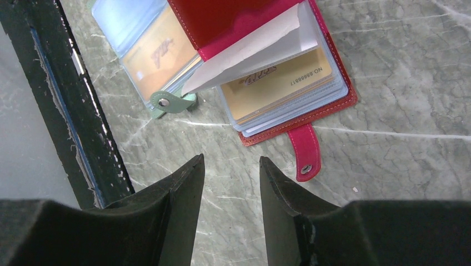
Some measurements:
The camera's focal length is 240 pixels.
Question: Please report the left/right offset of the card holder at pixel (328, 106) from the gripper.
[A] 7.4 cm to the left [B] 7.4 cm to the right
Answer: B

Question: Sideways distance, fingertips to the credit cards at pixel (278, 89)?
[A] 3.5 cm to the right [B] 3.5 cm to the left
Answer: A

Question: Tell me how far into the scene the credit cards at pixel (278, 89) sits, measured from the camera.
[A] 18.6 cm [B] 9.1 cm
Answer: A

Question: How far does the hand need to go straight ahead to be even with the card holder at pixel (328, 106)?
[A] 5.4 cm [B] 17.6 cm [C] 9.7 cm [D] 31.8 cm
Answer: A

